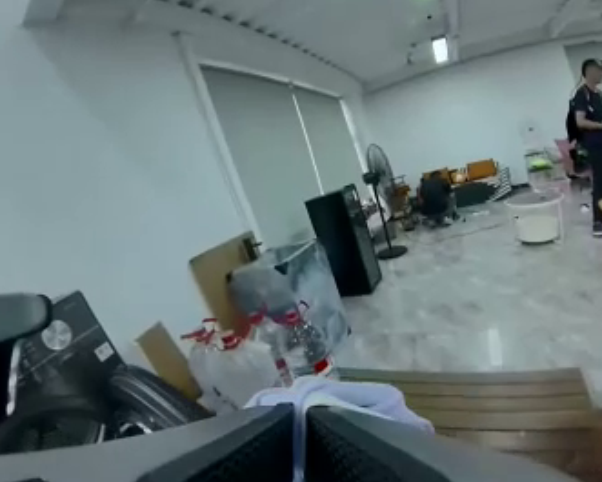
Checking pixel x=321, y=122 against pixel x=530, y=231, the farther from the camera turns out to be pixel x=321, y=122.
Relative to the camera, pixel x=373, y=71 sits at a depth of 4.7 meters.
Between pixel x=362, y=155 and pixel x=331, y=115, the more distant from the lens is pixel x=362, y=155.
